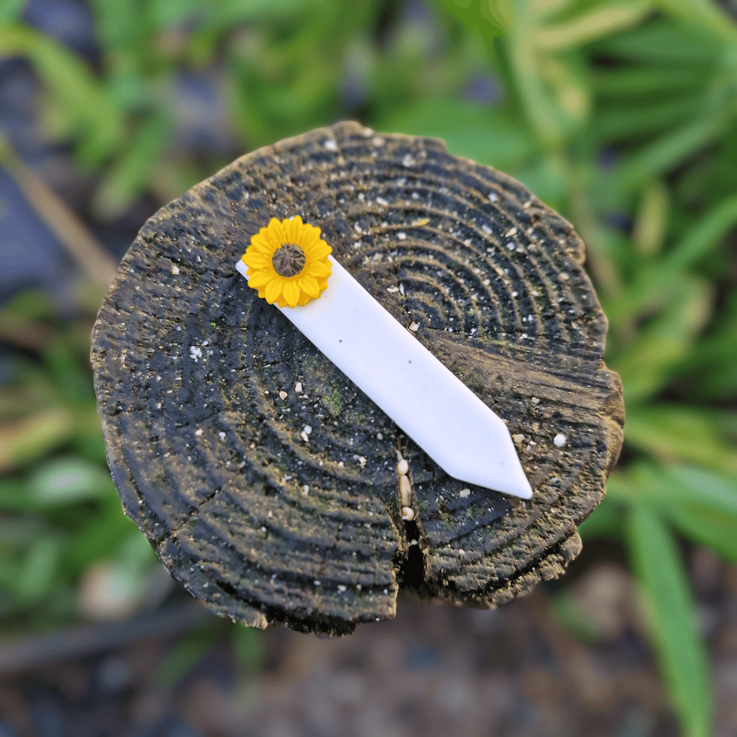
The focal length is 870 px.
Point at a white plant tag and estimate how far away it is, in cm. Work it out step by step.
Position in the image: (408, 385)
Endpoints: (238, 261), (530, 498)
Apparent size = √((530 − 238)² + (498 − 261)²) = 376 px
Physical size ≈ 6.1 cm
Distance from the camera = focal length × physical size ÷ apparent size = 870 × 6.1 ÷ 376 = 14.1 cm
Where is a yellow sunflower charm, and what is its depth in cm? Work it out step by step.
Position in the image: (288, 262)
Endpoints: (275, 217), (299, 304)
Apparent size = √((299 − 275)² + (304 − 217)²) = 90 px
Physical size ≈ 1.4 cm
Distance from the camera = focal length × physical size ÷ apparent size = 870 × 1.4 ÷ 90 = 13.5 cm
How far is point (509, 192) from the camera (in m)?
0.154
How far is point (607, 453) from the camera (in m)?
0.144
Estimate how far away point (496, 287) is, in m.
0.151
